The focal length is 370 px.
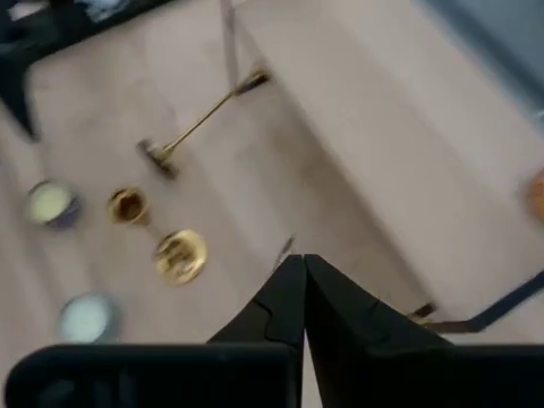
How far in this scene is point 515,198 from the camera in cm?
34.3

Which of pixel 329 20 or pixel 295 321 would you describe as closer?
pixel 295 321

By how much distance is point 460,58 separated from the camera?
40.1cm

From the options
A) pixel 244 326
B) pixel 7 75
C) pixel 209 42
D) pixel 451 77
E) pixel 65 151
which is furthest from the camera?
pixel 209 42

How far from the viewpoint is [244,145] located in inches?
20.86

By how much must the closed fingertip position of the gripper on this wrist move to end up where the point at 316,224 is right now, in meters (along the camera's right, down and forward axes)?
(0.050, 0.009, 0.380)

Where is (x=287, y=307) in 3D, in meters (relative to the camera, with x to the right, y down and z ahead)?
(0.003, 0.020, 0.071)

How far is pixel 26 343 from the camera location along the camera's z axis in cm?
43.3

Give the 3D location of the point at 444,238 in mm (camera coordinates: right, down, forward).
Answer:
(154, 31, 328)

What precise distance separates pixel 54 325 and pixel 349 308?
1.583 feet

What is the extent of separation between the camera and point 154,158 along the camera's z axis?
49.8 cm

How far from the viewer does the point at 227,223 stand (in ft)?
1.602

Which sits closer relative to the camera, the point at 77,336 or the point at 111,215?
the point at 77,336

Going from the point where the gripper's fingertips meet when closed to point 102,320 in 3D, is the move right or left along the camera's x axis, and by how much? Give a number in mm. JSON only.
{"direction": "left", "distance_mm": 202}

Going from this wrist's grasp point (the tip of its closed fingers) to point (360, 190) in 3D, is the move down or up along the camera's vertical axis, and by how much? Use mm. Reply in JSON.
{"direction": "up", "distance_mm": 31}

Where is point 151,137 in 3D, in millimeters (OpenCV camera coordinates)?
(-177, -97, 533)

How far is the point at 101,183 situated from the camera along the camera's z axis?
1.667 ft

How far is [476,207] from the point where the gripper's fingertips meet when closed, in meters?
0.293

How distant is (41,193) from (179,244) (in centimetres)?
19.2

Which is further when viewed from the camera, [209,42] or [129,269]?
[209,42]

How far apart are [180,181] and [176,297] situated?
0.157m

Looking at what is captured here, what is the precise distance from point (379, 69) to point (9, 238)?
510mm

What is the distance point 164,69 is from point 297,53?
268 millimetres

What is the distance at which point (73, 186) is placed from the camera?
50.6cm

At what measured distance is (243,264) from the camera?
1.540 ft

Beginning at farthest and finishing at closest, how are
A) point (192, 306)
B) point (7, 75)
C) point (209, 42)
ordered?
point (209, 42), point (192, 306), point (7, 75)

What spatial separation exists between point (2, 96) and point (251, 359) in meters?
0.388
